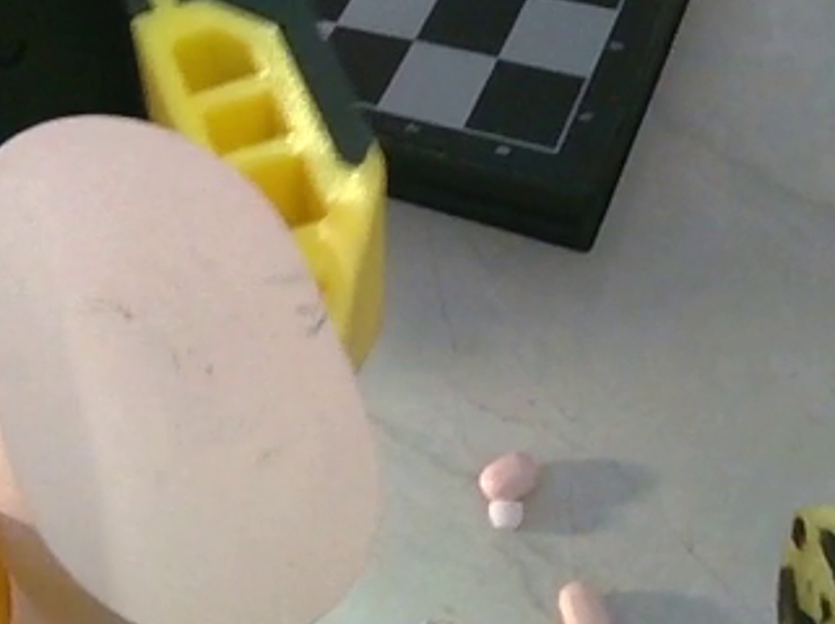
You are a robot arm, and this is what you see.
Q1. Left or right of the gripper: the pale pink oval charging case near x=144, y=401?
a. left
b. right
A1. a

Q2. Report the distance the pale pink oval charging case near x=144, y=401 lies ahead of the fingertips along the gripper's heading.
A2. 10 millimeters

